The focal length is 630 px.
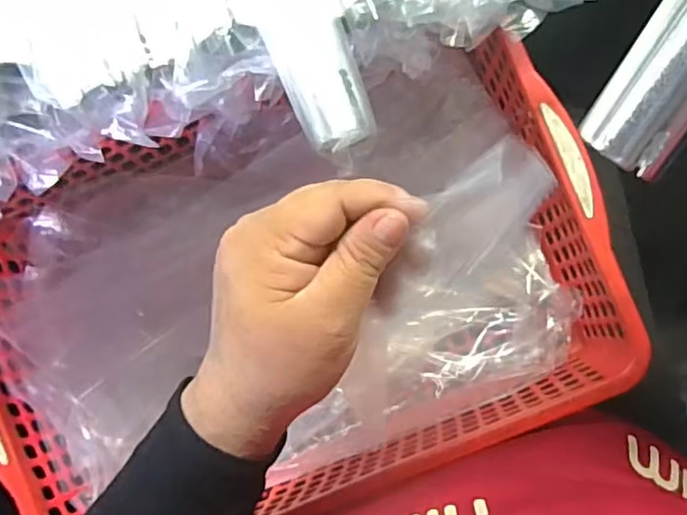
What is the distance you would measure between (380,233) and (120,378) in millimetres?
267

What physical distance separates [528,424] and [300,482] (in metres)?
0.160

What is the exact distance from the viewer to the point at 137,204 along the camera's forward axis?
1.521 feet

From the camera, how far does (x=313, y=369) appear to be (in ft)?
0.808

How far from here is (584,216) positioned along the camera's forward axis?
0.338 meters

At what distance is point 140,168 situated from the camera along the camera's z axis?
17.96 inches

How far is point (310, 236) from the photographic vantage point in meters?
0.244

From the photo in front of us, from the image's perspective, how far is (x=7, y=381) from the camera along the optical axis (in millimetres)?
404

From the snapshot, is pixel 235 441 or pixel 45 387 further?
pixel 45 387

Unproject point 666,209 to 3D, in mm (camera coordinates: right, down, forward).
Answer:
(424, -63, 778)

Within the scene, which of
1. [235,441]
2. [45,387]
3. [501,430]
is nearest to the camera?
[235,441]

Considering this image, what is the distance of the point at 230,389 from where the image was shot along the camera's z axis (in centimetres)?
25.2

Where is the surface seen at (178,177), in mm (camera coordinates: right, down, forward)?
(-110, -54, 454)

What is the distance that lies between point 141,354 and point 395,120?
236 millimetres

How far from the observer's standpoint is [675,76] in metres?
0.169

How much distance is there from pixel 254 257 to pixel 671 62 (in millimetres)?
153

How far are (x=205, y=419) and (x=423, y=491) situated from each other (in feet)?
0.376

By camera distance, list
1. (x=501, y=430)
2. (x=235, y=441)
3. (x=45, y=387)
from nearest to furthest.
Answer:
(x=235, y=441), (x=501, y=430), (x=45, y=387)

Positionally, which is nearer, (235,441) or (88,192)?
(235,441)

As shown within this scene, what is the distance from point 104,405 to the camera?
0.429 meters

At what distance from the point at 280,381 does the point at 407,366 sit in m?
0.200

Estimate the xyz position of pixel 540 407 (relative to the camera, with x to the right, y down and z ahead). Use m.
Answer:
(0.114, 0.086, 0.342)

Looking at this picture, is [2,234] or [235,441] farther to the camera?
[2,234]
